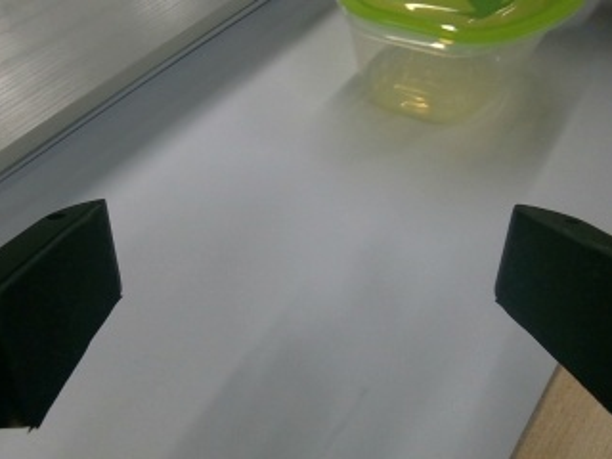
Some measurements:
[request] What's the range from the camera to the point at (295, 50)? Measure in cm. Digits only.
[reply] 25.2
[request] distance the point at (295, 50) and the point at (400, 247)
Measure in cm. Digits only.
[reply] 14.7
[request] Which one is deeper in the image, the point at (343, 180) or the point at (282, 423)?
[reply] point at (343, 180)
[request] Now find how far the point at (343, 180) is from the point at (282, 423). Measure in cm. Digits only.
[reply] 10.7
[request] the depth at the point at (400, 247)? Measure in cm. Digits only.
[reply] 17.3
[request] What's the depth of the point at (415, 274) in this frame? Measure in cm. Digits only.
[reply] 16.6
